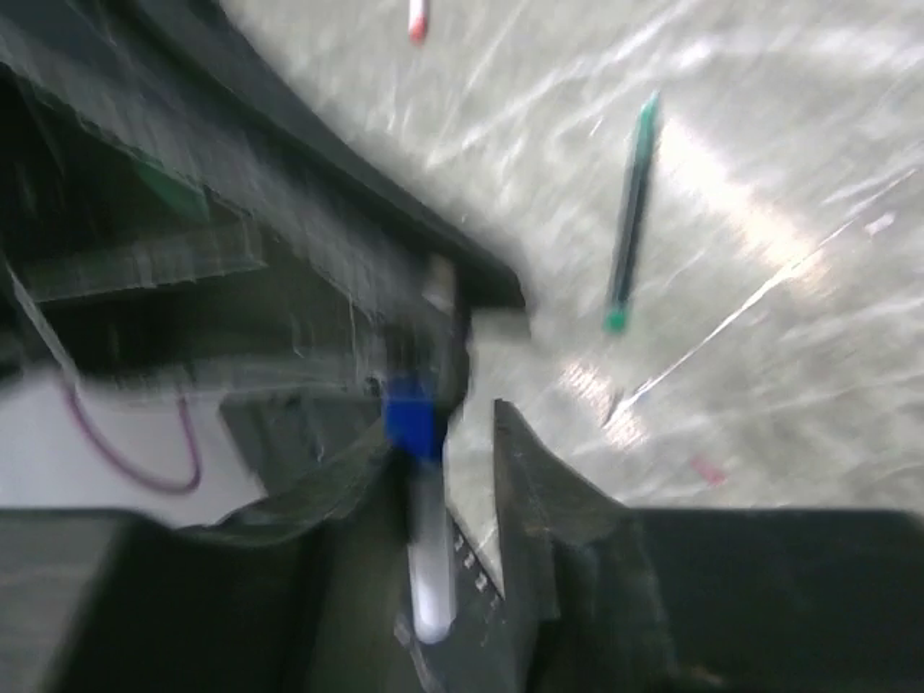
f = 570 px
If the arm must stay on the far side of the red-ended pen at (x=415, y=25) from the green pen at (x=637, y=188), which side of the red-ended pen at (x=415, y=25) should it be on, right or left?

left

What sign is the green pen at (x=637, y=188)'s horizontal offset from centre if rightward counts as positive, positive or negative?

positive

